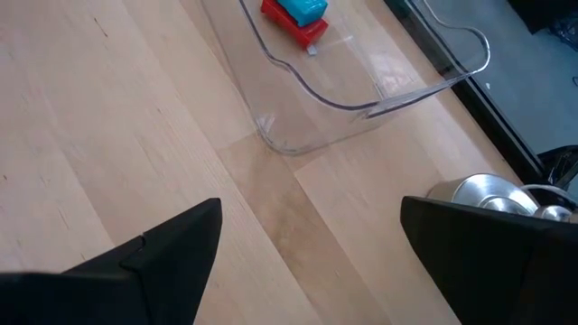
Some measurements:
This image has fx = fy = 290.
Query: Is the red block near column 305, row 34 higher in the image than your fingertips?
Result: yes
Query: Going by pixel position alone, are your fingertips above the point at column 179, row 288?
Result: yes
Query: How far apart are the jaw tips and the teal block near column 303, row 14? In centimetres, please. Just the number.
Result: 22.2
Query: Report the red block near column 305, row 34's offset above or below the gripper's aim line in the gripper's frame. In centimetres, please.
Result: up 7.0
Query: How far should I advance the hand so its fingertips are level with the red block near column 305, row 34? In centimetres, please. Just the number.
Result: 21.5
